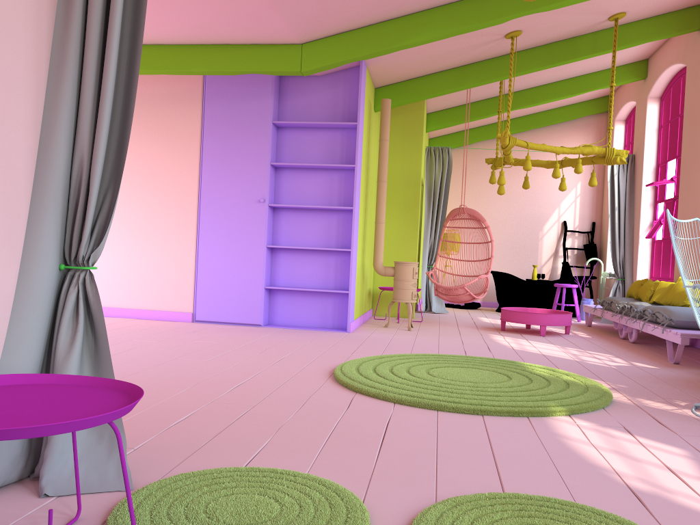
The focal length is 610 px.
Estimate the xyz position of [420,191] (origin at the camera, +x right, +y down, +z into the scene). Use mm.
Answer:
(1020, -1141, 8821)

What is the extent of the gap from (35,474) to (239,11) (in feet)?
14.1

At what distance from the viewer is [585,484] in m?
2.38

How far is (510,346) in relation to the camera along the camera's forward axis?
6.30 meters

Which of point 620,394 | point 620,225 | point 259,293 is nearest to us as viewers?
point 620,394

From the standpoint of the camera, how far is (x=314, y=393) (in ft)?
12.2

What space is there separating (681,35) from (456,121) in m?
3.27

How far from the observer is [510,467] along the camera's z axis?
8.32 feet

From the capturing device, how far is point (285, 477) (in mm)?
2215

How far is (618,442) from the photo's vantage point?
2994 millimetres

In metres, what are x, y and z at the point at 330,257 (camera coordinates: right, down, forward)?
(-0.23, -0.14, 7.04)

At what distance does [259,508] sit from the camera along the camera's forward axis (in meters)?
1.94

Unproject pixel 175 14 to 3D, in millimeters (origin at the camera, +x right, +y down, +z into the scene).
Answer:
(-1558, -2273, 5408)

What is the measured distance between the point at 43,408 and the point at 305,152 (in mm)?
5804

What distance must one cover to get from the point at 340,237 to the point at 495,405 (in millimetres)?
3873

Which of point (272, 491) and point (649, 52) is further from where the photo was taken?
point (649, 52)

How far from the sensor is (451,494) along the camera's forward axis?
2211 mm

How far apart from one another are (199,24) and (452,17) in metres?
2.37

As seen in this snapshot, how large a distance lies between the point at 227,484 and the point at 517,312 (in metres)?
5.94

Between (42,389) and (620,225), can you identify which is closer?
(42,389)

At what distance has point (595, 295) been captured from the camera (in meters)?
11.6

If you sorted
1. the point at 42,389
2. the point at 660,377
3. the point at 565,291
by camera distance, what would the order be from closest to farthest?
the point at 42,389 < the point at 660,377 < the point at 565,291

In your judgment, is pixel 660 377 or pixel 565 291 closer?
pixel 660 377
